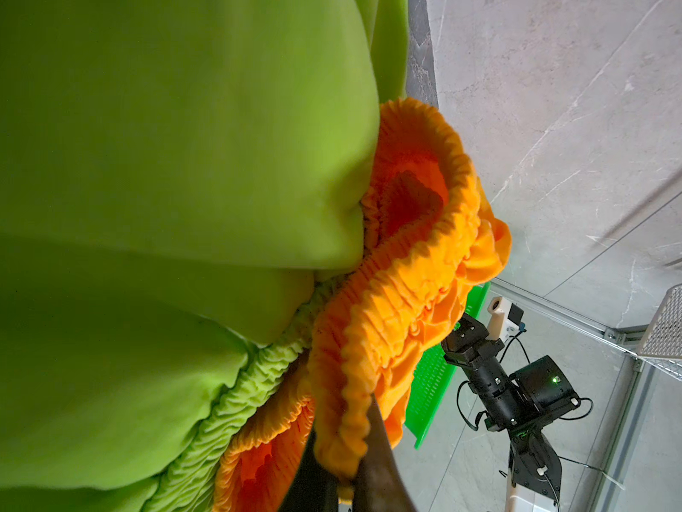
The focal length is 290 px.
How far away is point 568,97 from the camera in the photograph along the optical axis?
23.5 centimetres

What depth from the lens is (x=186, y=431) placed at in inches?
3.31

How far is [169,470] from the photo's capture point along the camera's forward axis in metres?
0.087

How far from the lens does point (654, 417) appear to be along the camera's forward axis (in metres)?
0.648

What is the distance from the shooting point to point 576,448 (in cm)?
68.9

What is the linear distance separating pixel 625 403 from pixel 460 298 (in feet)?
2.957

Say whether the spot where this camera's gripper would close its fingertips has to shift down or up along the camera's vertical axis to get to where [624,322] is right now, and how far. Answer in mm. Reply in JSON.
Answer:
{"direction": "down", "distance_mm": 90}

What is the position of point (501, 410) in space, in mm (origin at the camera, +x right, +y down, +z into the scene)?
(251, 225, 451)

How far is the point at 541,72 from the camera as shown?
0.748 feet

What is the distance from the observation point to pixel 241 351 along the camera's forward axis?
8.7cm

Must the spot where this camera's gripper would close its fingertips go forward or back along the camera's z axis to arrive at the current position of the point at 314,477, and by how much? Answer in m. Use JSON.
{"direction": "back", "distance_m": 0.031}

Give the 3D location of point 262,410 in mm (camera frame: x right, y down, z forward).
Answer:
(-29, 53, 109)

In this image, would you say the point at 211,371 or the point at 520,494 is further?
the point at 520,494

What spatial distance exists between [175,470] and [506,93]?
1.102ft

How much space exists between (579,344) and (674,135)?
2.278ft

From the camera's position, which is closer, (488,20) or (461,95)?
(488,20)

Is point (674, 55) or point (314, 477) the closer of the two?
point (314, 477)

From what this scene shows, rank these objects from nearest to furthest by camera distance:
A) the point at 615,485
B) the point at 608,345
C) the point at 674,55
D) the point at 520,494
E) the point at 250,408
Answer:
1. the point at 250,408
2. the point at 674,55
3. the point at 520,494
4. the point at 615,485
5. the point at 608,345

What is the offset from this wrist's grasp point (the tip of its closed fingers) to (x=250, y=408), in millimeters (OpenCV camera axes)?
(-34, 4, 10)

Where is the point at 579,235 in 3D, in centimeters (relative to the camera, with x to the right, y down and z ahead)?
(34.8, -2.9, 40.8)

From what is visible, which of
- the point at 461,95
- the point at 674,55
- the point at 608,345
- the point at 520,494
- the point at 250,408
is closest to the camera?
the point at 250,408

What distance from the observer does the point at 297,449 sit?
0.121 m

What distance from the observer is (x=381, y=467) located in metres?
0.066

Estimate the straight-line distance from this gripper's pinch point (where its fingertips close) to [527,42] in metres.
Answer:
0.274

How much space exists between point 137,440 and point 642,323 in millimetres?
840

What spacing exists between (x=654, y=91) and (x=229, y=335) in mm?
315

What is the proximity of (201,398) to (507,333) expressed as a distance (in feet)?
1.738
